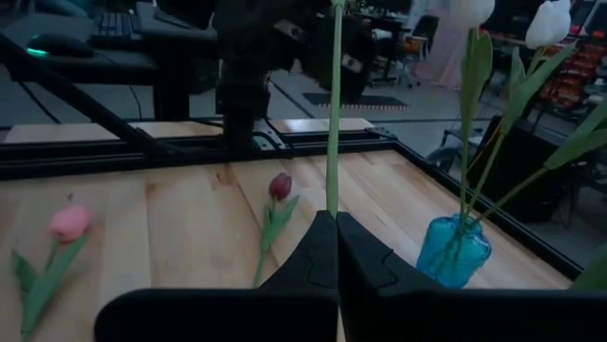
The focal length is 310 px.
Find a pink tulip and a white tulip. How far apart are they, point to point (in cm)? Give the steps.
Pink tulip: pixel (70, 221), depth ~ 34.0 cm
White tulip: pixel (551, 24), depth ~ 29.3 cm
Gap across the image ~ 53.5 cm
Depth gap = 34.0 - 29.3 = 4.7 cm
Distance = sqrt(gap across the image**2 + depth gap**2) = sqrt(53.5**2 + 4.7**2) = 53.7 cm
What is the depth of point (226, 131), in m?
0.548
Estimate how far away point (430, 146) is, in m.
3.053
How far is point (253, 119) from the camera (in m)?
0.548
